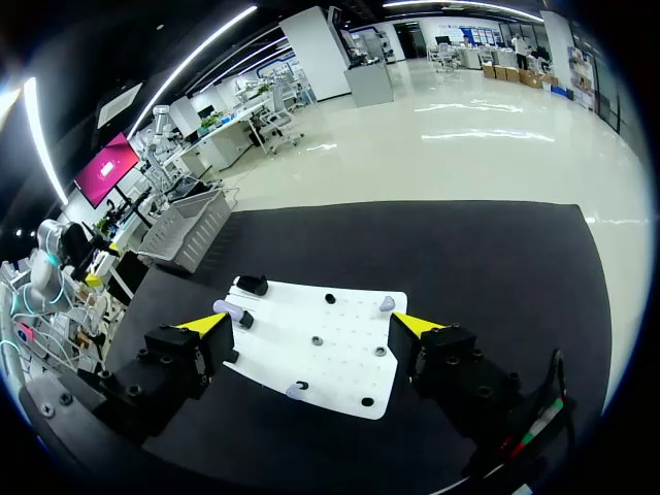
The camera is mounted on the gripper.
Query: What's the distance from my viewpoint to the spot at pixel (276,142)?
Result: 318.3 cm.
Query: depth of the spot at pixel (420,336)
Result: 6.9 cm.
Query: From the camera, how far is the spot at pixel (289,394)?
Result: 20.8 cm.
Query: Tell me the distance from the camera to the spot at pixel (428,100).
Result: 256.8 cm.
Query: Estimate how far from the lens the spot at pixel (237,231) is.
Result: 50.7 cm.
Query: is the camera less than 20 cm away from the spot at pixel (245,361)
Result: No.
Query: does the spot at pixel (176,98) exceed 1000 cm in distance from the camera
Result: No.
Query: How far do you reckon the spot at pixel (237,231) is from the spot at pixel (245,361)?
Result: 32.3 cm.
